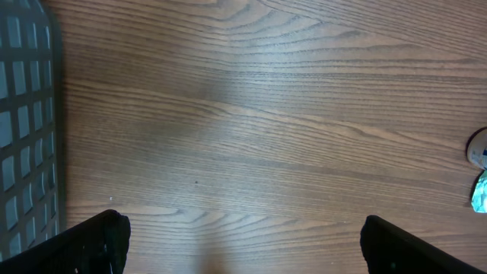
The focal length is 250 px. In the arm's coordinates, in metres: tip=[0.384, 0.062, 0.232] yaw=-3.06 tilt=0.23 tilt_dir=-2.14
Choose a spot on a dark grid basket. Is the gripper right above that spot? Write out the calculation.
Dark grid basket: at (33, 219)
Going straight down, the gripper lands at: (217, 114)
Gap right in the image ≈ -0.182 m
Gap up in the image ≈ -0.084 m
Image right, in the arm's axes = (cos(yaw), sin(yaw)) = (cos(-3.06), sin(-3.06)) = (-0.997, -0.082)
Image up, in the arm's axes = (-sin(yaw), cos(yaw)) = (0.082, -0.997)
Move = gap right × image right + gap up × image up = -0.182 × (-0.997, -0.082) + (-0.084) × (0.082, -0.997) = (0.175, 0.099) m
Goal = tip + move = (0.384, 0.062) + (0.175, 0.099) = (0.559, 0.161) m
Length of the move = √(0.175² + 0.099²) = 0.201 m
Lined up (within 0.02 m)? 0.201 ≥ 0.02, so no
